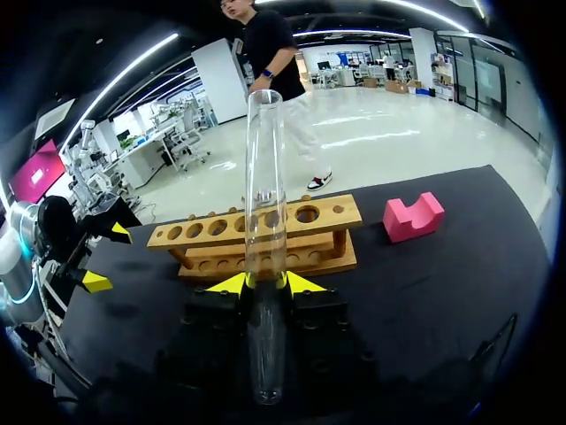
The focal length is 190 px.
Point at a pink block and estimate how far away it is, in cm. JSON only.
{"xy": [417, 220], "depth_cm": 18.7}
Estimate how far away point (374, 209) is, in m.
0.251
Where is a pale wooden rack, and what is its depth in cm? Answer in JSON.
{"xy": [207, 245], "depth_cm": 17.6}
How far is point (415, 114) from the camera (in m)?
2.526
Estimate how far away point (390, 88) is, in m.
3.897
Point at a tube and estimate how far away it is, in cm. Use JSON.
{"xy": [270, 345], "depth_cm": 8.3}
